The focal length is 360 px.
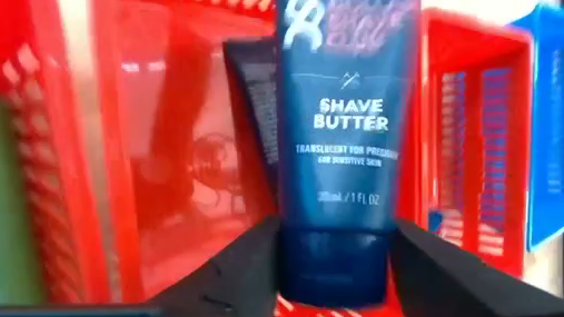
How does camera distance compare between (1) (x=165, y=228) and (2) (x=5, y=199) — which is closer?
(2) (x=5, y=199)

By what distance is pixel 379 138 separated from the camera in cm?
8.5

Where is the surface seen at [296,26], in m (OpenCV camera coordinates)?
(0.003, -0.031, 0.085)

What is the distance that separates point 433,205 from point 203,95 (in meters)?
0.171

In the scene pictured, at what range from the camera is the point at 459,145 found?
9.15 inches

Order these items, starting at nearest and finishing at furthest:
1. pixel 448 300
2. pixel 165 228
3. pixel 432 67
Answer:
pixel 448 300
pixel 165 228
pixel 432 67

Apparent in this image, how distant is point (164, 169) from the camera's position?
15.2cm

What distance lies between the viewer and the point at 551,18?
0.221 metres

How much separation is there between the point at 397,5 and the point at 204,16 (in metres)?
0.097

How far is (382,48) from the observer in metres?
0.084

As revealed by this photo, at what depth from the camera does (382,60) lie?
0.275ft

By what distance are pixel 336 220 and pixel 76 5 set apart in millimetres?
121

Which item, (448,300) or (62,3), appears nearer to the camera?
(448,300)

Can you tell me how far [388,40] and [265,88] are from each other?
0.087 meters

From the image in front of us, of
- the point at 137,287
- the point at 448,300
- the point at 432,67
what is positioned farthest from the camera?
the point at 432,67

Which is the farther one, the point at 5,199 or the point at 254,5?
the point at 254,5

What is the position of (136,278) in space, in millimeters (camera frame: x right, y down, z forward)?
(-37, 31, 94)

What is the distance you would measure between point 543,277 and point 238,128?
43.2 centimetres

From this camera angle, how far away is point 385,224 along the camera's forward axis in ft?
0.287

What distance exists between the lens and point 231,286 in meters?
0.064

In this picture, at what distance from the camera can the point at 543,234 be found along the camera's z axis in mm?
236

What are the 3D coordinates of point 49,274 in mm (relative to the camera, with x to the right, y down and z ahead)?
(-67, 34, 107)

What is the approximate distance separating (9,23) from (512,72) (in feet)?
0.765
